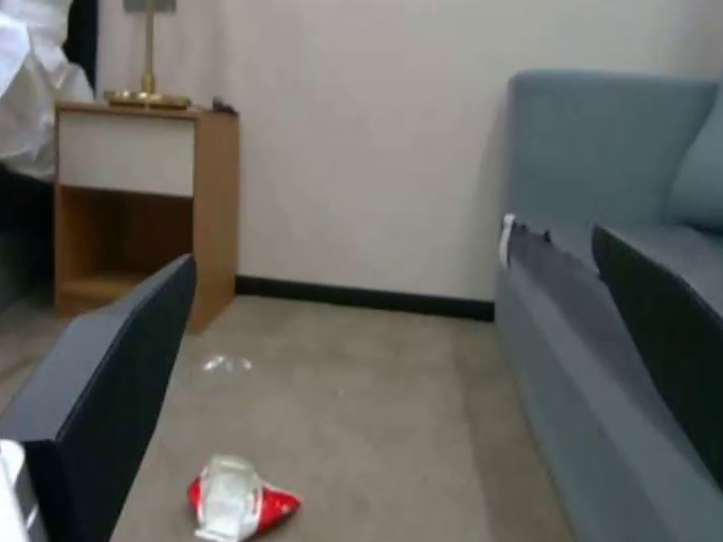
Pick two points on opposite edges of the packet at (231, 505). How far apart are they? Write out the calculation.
True size ≈ 12.0 cm
Edges: (194, 479), (266, 530)
Size in pixels = √((266 − 194)² + (530 − 479)²) = 88 px
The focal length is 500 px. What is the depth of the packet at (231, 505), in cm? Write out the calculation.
Distance = focal length × true size ÷ size in pixels = 500 × 12.0 ÷ 88 = 68.2 cm
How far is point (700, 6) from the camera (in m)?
1.39
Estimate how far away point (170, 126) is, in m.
1.23
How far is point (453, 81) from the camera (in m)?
1.48
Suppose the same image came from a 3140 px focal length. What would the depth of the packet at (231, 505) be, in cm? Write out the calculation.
Distance = focal length × true size ÷ size in pixels = 3140 × 12.0 ÷ 88 = 428.2 cm
